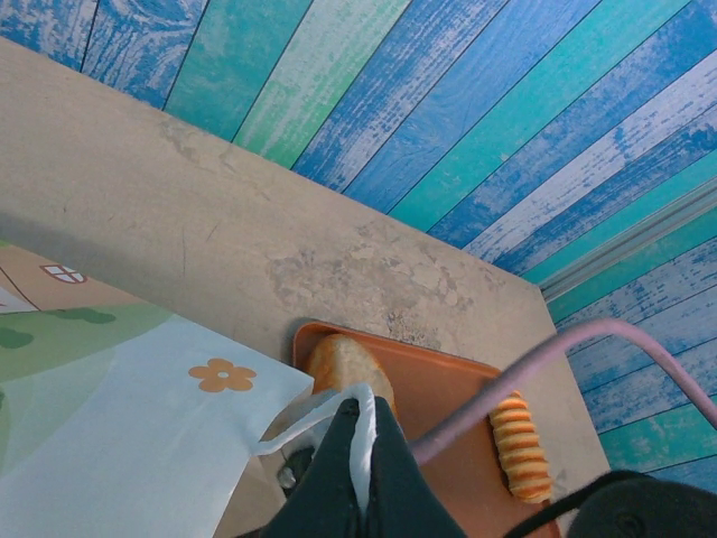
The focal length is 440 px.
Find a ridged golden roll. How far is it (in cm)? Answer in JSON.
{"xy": [521, 454], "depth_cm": 54.5}
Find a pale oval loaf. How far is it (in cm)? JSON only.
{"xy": [340, 364], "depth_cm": 42.5}
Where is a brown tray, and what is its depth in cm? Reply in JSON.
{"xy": [431, 381], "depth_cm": 56.8}
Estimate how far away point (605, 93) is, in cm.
62.0
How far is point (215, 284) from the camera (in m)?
0.454
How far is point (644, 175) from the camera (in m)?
0.752
